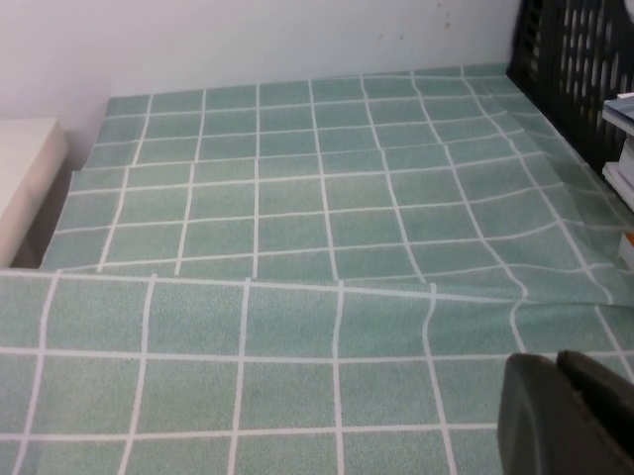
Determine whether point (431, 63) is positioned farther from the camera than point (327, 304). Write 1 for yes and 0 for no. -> 1
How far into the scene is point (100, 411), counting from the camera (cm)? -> 27.8 centimeters
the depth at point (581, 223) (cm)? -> 37.6 centimeters
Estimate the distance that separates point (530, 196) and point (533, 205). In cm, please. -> 1.0 centimeters
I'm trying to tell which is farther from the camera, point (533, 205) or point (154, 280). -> point (533, 205)
